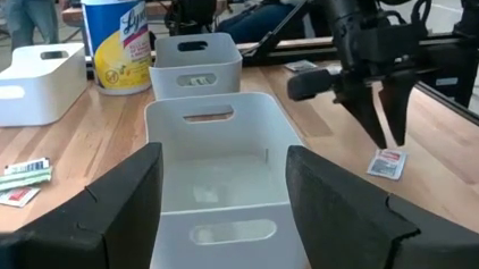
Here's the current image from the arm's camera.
(1) what's the forward distance to the small white packet near 388,161 from the fingertips along the gripper's axis
Solution: 27.5 centimetres
(2) How much do the fingers need to go left or right to get in line with the small white packet near 388,161?
Solution: right 20.8 centimetres
